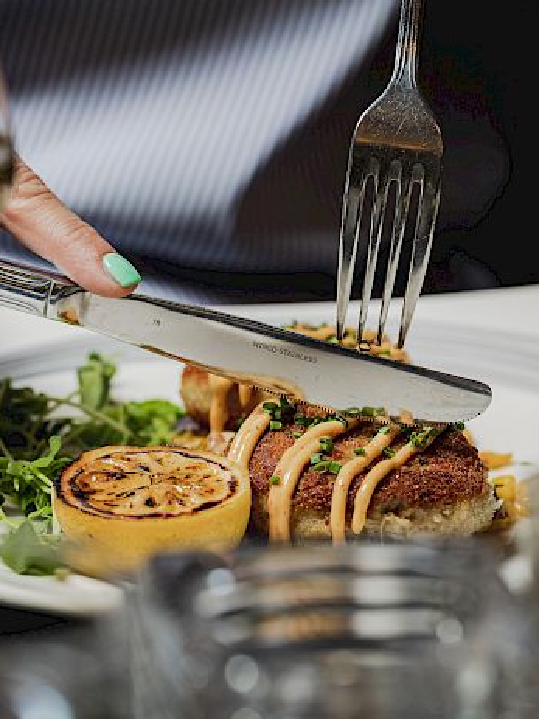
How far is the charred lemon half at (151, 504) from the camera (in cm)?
67.8
